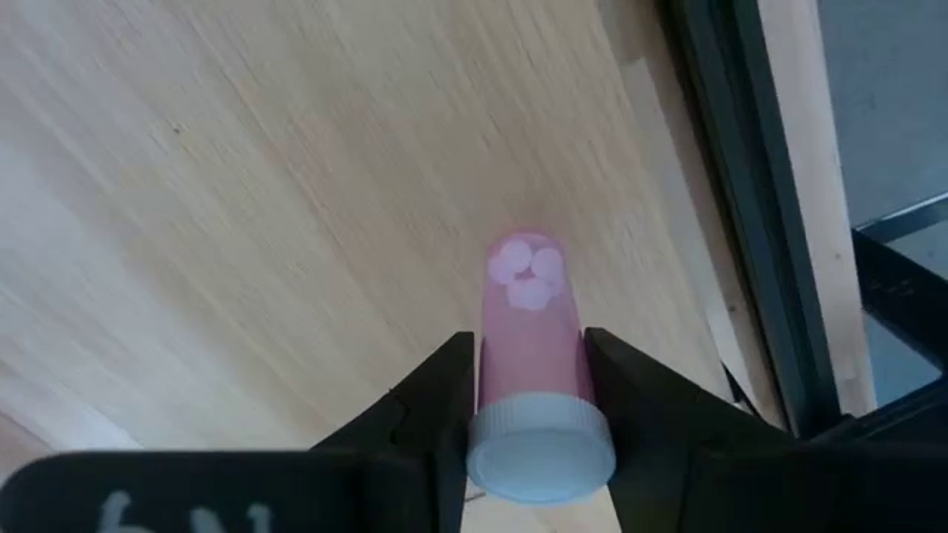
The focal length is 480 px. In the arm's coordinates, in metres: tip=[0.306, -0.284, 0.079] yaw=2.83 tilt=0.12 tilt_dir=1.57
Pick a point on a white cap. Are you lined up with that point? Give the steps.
White cap: pixel (541, 443)
Going straight down, the gripper lands at: (523, 350)
Offset right in the picture ~ -0.002 m
Offset up in the picture ~ 0.007 m (measured parallel to the ground, though from here the point appears below the landing spot)
Picture right, in the arm's axes = (cos(yaw), sin(yaw)) = (cos(2.83), sin(2.83)) = (-0.952, 0.307)
Picture up, in the arm's axes = (-sin(yaw), cos(yaw)) = (-0.307, -0.952)
Move = offset right * picture right + offset up * picture up = -0.002 * (-0.952, 0.307) + 0.007 * (-0.307, -0.952) = (0.000, -0.007) m
Goal = tip + move = (0.306, -0.284) + (0.000, -0.007) = (0.306, -0.291) m
Distance to move = sqrt(0.000**2 + (-0.007)**2) = 0.007 m
Lined up (within 0.02 m)? 0.007 < 0.02, so yes
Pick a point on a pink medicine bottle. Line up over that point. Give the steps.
Pink medicine bottle: pixel (528, 341)
Going straight down, the gripper lands at: (523, 350)
Offset right in the picture ~ -0.001 m
Offset up in the picture ~ 0.011 m
Picture right, in the arm's axes = (cos(yaw), sin(yaw)) = (cos(2.83), sin(2.83)) = (-0.952, 0.307)
Picture up, in the arm's axes = (-sin(yaw), cos(yaw)) = (-0.307, -0.952)
Move = offset right * picture right + offset up * picture up = -0.001 * (-0.952, 0.307) + 0.011 * (-0.307, -0.952) = (-0.002, -0.011) m
Goal = tip + move = (0.306, -0.284) + (-0.002, -0.011) = (0.304, -0.295) m
Distance to move = sqrt((-0.002)**2 + (-0.011)**2) = 0.011 m
Lined up before the move (within 0.02 m)? 0.011 < 0.02, so yes
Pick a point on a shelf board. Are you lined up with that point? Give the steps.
Shelf board: pixel (296, 222)
Going straight down, the gripper lands at: (523, 350)
Offset right in the picture ~ -0.059 m
Offset up in the picture ~ 0.019 m
Picture right, in the arm's axes = (cos(yaw), sin(yaw)) = (cos(2.83), sin(2.83)) = (-0.952, 0.307)
Picture up, in the arm's axes = (-sin(yaw), cos(yaw)) = (-0.307, -0.952)
Move = offset right * picture right + offset up * picture up = -0.059 * (-0.952, 0.307) + 0.019 * (-0.307, -0.952) = (0.050, -0.036) m
Goal = tip + move = (0.306, -0.284) + (0.050, -0.036) = (0.356, -0.320) m
Distance to move = sqrt(0.050**2 + (-0.036)**2) = 0.062 m
Lined up (within 0.02 m)? 0.062 >= 0.02, so no
